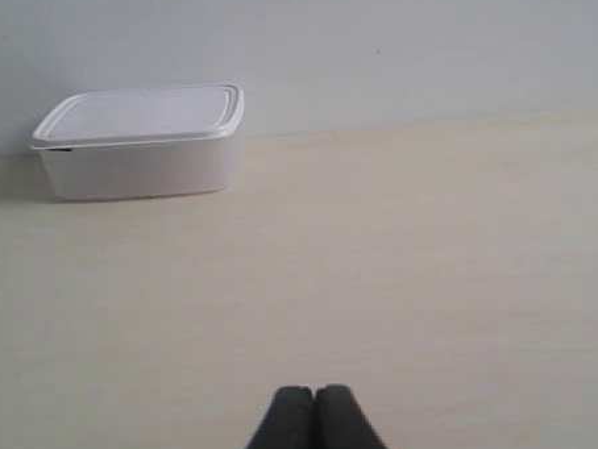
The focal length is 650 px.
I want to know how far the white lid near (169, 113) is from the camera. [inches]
It's about 24.5 inches away.

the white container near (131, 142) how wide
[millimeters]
Somewhere near 182 millimeters.

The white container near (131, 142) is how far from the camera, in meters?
Depth: 0.582 meters.

